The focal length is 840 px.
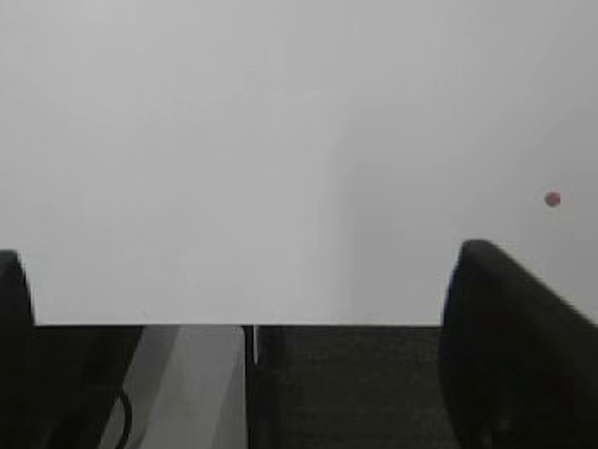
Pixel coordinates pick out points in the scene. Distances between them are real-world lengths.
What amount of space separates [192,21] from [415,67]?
78 mm

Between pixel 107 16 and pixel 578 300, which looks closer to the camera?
pixel 107 16

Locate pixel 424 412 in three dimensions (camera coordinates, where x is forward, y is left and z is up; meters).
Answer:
(1.104, -0.156, -0.234)

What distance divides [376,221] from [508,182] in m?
0.05

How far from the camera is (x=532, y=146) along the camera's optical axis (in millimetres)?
293

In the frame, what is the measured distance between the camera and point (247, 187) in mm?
298

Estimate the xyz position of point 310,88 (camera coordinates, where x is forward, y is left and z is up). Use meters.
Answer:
(0.289, -0.004, 0.047)

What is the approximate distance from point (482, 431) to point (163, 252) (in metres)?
0.21

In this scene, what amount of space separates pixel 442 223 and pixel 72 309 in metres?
0.14

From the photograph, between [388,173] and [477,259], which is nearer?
[477,259]

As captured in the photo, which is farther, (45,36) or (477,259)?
(45,36)

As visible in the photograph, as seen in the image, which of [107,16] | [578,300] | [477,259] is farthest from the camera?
[578,300]

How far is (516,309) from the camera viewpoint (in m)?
0.10

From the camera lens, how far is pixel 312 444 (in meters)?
1.11

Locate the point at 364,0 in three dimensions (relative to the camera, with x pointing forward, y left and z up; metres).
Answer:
(0.281, -0.022, 0.076)

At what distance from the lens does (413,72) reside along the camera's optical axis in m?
0.29

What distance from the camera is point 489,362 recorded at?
0.11 m

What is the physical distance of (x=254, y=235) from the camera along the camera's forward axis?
303mm

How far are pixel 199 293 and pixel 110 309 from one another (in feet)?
0.11

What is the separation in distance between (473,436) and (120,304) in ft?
0.70

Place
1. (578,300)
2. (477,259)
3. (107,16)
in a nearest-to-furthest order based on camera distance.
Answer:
1. (477,259)
2. (107,16)
3. (578,300)

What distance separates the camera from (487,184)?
0.30m

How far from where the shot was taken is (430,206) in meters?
0.30
